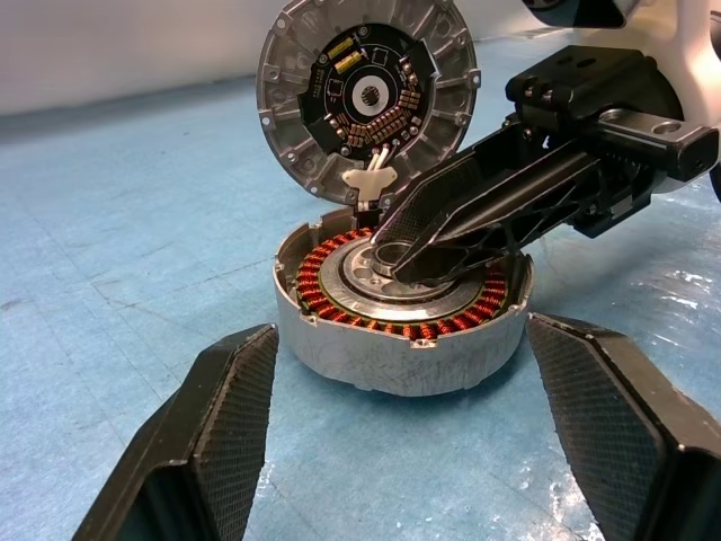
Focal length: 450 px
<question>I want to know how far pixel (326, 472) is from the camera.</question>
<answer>12 centimetres</answer>
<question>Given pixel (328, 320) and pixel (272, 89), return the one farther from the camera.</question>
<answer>pixel (272, 89)</answer>
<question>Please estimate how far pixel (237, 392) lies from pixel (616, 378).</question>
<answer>6 centimetres</answer>
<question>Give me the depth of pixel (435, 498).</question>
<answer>12 centimetres</answer>
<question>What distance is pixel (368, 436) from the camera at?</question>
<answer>13 centimetres</answer>
